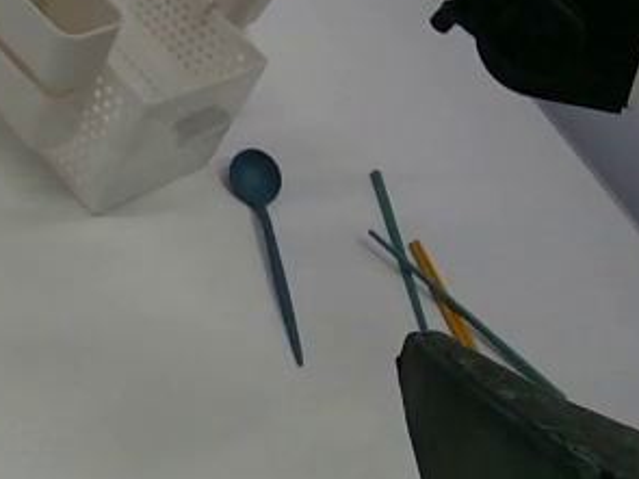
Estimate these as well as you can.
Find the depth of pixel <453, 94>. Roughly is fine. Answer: 88 centimeters
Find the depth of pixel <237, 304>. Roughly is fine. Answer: 55 centimeters
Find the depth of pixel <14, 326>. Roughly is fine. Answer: 45 centimeters
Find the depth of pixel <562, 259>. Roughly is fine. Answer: 78 centimeters
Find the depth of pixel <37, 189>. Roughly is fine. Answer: 52 centimeters
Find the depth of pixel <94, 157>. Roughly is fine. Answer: 51 centimeters
